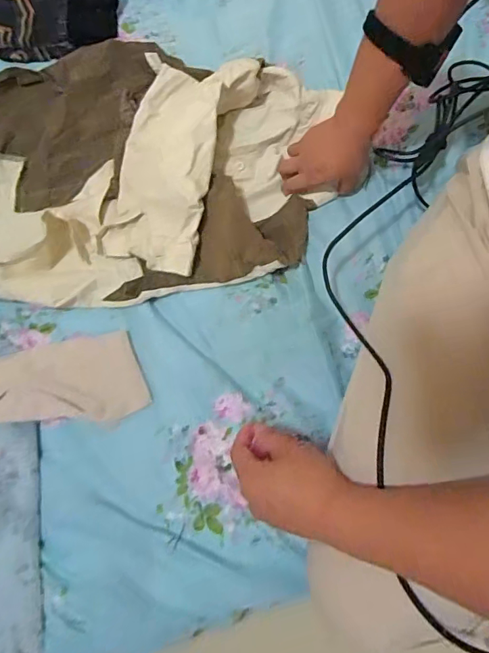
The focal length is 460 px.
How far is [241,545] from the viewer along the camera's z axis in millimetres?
515

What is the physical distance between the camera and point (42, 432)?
1.847 ft

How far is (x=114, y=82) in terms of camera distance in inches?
22.62

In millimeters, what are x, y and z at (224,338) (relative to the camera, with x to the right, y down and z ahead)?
(-18, 1, 553)

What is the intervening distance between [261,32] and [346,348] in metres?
0.46

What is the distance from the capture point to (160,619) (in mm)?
514

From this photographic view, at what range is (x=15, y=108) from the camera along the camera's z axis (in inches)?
23.60

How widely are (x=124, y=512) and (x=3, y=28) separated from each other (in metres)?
0.63

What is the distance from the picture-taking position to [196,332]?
562 millimetres

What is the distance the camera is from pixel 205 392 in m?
0.55

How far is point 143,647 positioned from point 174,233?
0.39 m

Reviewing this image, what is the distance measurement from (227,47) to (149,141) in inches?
7.93

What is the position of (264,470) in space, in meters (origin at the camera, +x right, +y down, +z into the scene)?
(0.020, 0.098, 0.392)

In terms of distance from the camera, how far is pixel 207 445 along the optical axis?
530 millimetres

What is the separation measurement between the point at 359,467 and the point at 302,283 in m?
0.21

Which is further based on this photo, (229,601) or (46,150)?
(46,150)

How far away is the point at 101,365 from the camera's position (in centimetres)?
55.8

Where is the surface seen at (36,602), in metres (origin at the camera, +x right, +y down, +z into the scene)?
(-0.183, 0.231, 0.529)

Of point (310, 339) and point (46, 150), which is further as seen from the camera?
point (46, 150)

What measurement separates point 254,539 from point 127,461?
150 mm

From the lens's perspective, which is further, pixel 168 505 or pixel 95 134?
pixel 95 134
